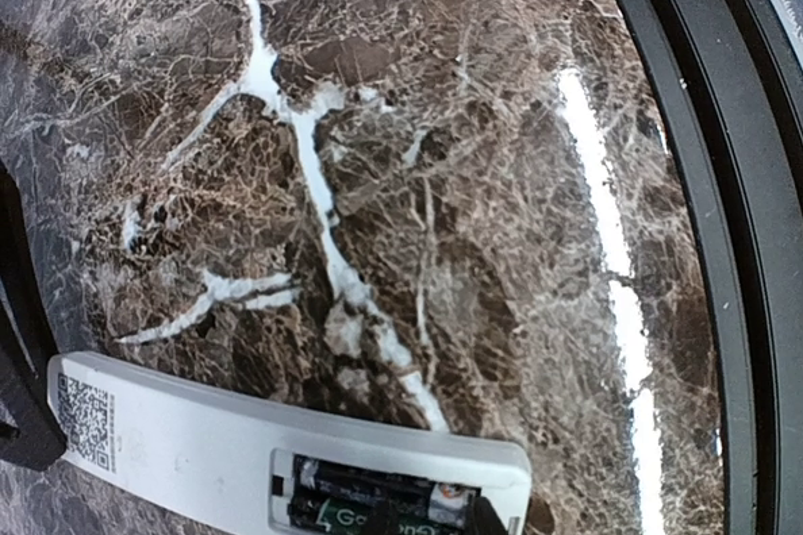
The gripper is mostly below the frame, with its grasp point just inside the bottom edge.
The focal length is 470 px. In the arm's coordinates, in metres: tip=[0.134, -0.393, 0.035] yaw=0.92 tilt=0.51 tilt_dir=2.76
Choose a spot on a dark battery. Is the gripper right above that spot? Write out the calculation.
Dark battery: pixel (440, 503)
Spot straight below the gripper: (436, 505)
Offset right in the image ≈ 0.001 m
Offset up in the image ≈ 0.001 m
Image right, in the arm's axes = (cos(yaw), sin(yaw)) = (cos(0.92), sin(0.92)) = (0.606, 0.796)
Image up, in the arm's axes = (-sin(yaw), cos(yaw)) = (-0.796, 0.606)
Move = offset right * image right + offset up * image up = 0.001 * (0.606, 0.796) + 0.001 * (-0.796, 0.606) = (0.000, 0.001) m
Goal = tip + move = (0.134, -0.393) + (0.000, 0.001) = (0.134, -0.392) m
Length of the move = sqrt(0.000^2 + 0.001^2) = 0.001 m
Lined up (within 0.02 m)? 0.001 < 0.02, so yes
